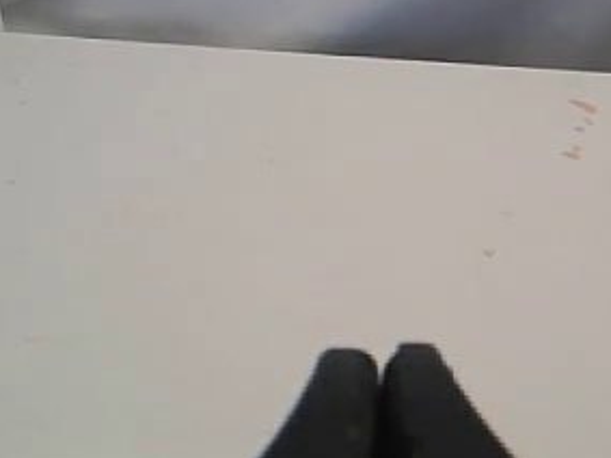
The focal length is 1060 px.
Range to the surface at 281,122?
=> 62.3 cm
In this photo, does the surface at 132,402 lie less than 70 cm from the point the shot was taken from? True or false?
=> true
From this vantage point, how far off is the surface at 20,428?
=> 40.3 cm
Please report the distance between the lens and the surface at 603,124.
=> 62.3 cm
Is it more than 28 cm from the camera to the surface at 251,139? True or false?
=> true
